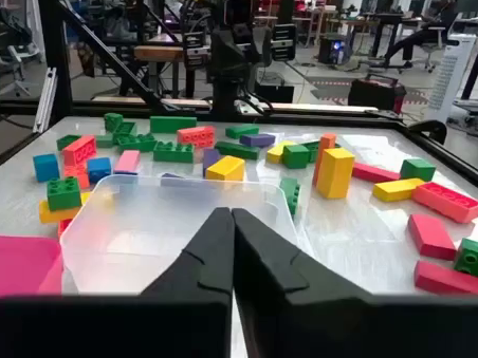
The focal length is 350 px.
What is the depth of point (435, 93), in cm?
278.5
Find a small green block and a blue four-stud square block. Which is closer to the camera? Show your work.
Small green block: pixel (62, 193), depth ≈ 34.7 cm
Blue four-stud square block: pixel (47, 169), depth ≈ 48.5 cm
Compare the depths: 34.7 < 48.5
Closer to the camera: small green block
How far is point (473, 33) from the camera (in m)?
3.39
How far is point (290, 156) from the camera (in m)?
0.54
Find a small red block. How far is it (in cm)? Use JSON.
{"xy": [429, 234], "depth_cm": 36.8}
